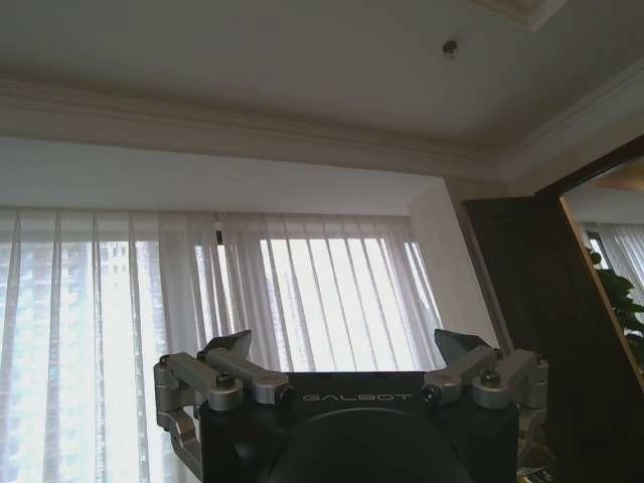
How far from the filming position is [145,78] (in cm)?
172.5

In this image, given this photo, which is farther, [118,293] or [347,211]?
[347,211]

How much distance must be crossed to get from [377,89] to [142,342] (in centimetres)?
192.5

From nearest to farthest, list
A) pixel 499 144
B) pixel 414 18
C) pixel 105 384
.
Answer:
pixel 414 18 → pixel 105 384 → pixel 499 144

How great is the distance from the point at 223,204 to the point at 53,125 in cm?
106.5

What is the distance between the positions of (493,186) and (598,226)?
3.208 meters

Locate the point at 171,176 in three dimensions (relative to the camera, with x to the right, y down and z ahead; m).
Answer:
(-0.800, -0.361, 2.074)

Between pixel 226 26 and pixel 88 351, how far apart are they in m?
1.782

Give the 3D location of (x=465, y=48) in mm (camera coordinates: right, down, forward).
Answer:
(681, -949, 1905)

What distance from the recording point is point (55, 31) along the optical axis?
4.706 feet

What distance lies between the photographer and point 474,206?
2508 millimetres

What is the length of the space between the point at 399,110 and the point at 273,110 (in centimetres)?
74.5

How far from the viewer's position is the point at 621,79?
92.84 inches

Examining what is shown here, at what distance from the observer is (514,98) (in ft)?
7.834

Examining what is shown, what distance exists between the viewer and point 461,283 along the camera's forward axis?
2.581 m

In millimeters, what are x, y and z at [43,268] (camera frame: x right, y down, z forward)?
(-1551, 126, 2175)

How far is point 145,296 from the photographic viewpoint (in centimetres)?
236.6

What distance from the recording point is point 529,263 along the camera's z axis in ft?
8.161

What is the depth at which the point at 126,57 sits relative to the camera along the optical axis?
5.237ft

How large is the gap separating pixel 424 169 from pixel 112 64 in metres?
1.851

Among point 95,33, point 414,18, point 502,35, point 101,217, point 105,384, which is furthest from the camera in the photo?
point 101,217

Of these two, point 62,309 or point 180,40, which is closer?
point 180,40

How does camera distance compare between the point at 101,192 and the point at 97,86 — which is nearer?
the point at 97,86
